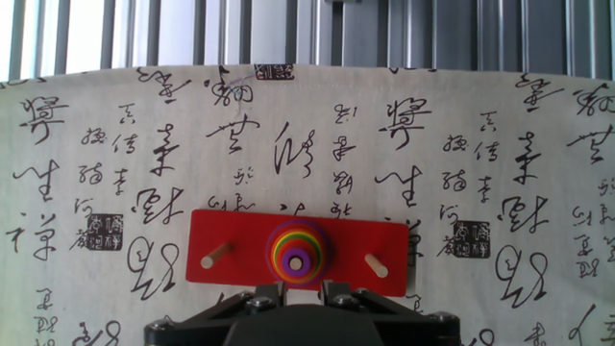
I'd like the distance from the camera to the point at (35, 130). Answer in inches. 14.5 in
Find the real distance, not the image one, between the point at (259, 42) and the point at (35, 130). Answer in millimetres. 204 mm
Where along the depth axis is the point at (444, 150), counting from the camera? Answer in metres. 0.368 m
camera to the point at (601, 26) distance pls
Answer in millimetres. 375 mm
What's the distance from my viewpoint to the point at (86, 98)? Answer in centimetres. 36.7 cm
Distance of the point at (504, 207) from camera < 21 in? yes
